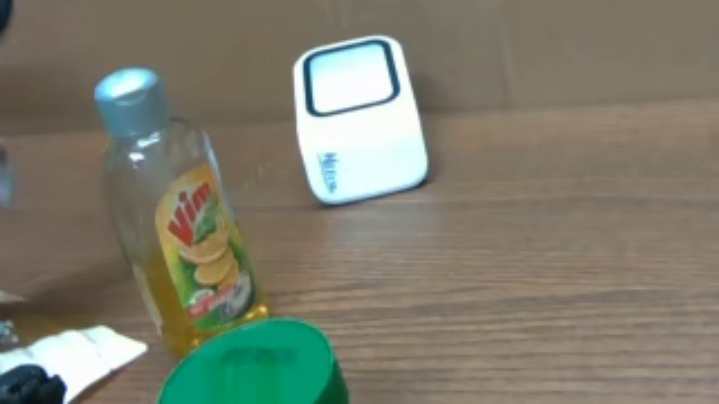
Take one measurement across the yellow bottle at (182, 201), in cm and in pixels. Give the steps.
Actual size ≈ 5.6 cm
Endpoints: (116, 225), (222, 187)
Size in pixels = √((222 − 116)² + (225 − 187)²) = 113 px
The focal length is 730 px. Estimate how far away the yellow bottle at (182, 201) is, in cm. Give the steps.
Depth = focal length × actual size / size in pixels = 730 × 5.6 / 113 = 36.2 cm
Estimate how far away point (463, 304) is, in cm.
41.6
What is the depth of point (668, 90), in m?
0.606
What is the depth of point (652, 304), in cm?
38.5
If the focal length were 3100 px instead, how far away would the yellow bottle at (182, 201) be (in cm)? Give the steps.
Depth = focal length × actual size / size in pixels = 3100 × 5.6 / 113 = 153.6 cm
